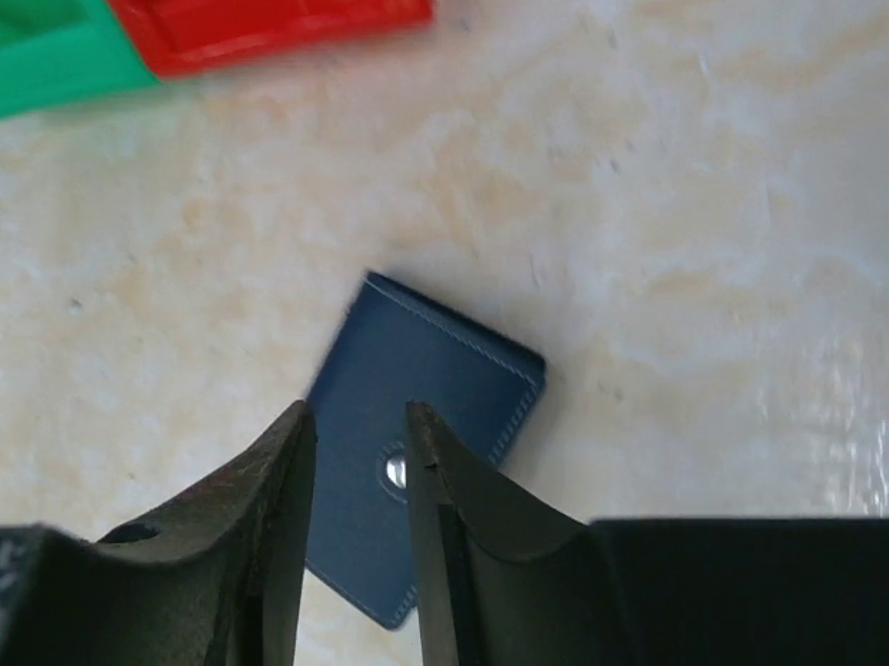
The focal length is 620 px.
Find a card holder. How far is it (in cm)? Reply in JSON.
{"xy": [413, 352], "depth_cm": 21.3}
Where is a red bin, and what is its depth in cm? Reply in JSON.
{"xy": [202, 23], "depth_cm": 22.6}
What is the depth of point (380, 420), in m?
0.216
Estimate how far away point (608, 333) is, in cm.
20.3
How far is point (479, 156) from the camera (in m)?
0.223
